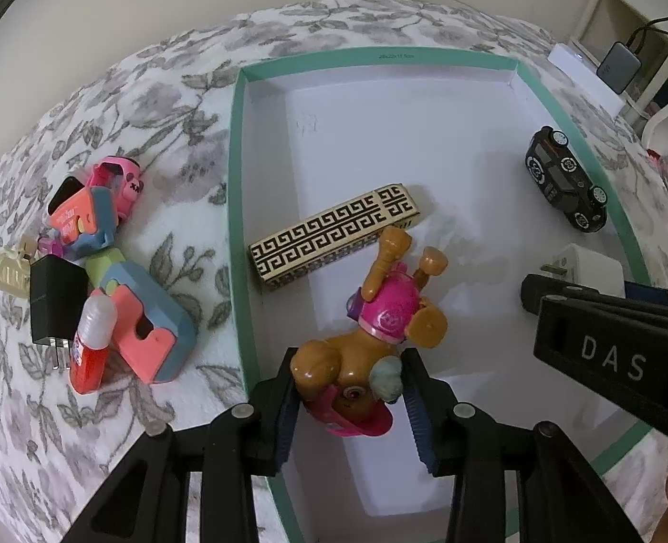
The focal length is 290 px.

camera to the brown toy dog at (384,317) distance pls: 10.0 centimetres
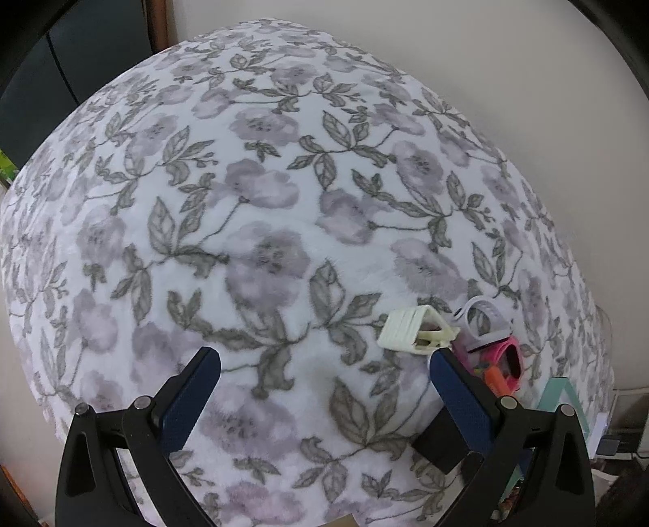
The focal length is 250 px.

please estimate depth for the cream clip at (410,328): 14.8 centimetres
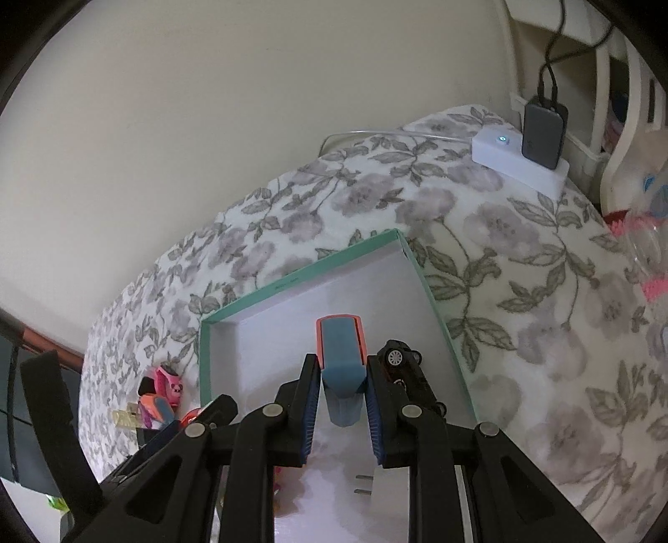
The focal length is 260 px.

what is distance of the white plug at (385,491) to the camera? 12.8 centimetres
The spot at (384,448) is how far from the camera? 6.5 centimetres
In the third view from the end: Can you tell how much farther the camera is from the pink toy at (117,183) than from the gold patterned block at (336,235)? 4.5 centimetres
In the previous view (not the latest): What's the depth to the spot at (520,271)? 23.1 centimetres
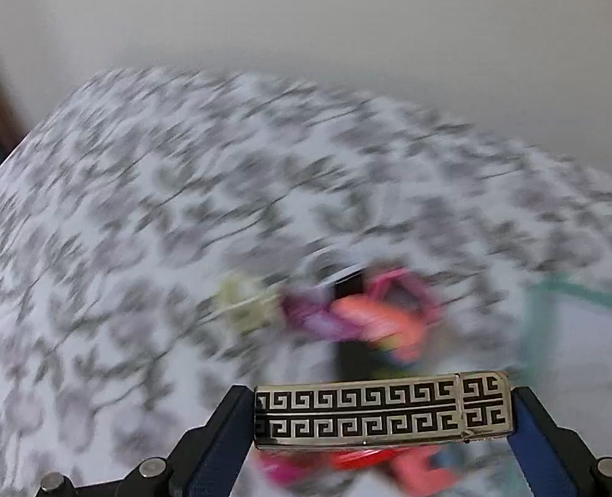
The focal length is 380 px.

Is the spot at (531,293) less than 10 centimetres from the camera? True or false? false
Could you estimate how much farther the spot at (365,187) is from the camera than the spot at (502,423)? 29.9 centimetres
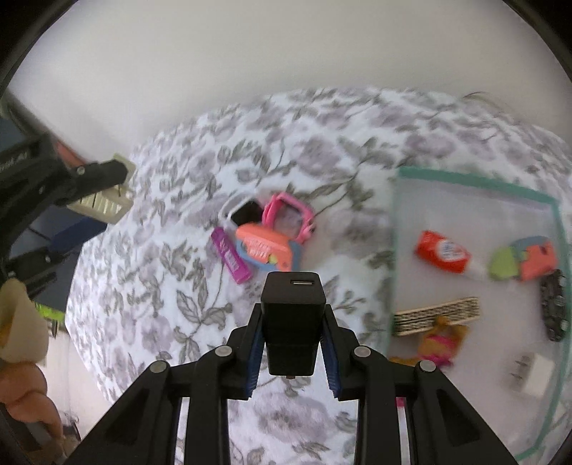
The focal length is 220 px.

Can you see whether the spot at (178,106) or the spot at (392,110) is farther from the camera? the spot at (178,106)
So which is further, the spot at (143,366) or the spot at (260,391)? the spot at (143,366)
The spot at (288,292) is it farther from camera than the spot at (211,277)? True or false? false
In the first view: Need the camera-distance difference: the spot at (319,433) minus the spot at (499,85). -7.4 centimetres
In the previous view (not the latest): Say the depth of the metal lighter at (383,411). 10.2 centimetres
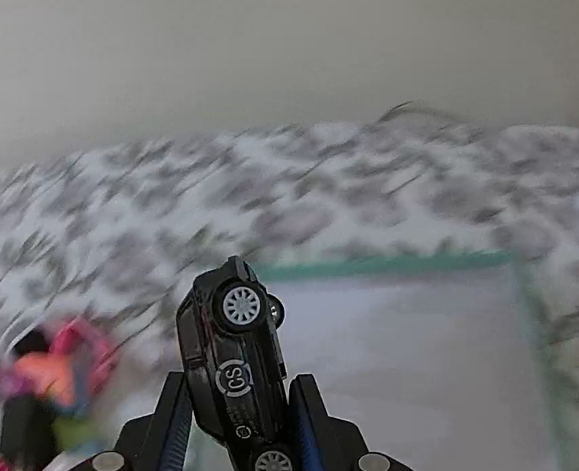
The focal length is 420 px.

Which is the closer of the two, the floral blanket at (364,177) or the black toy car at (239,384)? the black toy car
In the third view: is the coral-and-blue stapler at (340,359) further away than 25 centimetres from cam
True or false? false
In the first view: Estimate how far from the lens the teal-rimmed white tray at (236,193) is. 13.5 centimetres
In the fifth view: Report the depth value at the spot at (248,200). 23.5 centimetres
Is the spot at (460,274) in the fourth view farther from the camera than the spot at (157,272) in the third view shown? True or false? false
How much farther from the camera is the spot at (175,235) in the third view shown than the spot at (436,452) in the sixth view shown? 23.9 centimetres
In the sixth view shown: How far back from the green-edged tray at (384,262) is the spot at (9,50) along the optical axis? 12.8 centimetres
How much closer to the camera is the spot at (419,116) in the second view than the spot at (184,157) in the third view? 7.6 centimetres
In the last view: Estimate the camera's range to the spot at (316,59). 45.8 centimetres
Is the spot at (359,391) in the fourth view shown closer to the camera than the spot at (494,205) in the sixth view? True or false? true
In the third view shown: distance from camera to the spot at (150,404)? 24.0 centimetres
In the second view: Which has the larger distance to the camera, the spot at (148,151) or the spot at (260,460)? the spot at (148,151)
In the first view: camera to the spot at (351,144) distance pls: 16.8 centimetres
